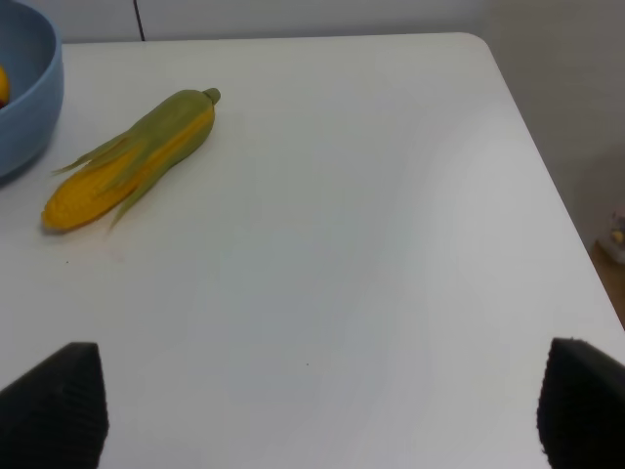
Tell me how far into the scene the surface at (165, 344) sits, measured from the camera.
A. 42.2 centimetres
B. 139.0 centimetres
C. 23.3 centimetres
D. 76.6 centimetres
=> A.
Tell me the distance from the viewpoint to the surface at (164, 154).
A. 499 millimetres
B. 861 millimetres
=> A.
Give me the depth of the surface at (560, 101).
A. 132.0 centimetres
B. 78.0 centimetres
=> B.
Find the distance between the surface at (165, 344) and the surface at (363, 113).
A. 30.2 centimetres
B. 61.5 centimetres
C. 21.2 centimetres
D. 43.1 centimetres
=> A.
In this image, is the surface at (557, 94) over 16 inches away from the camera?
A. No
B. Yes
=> B.
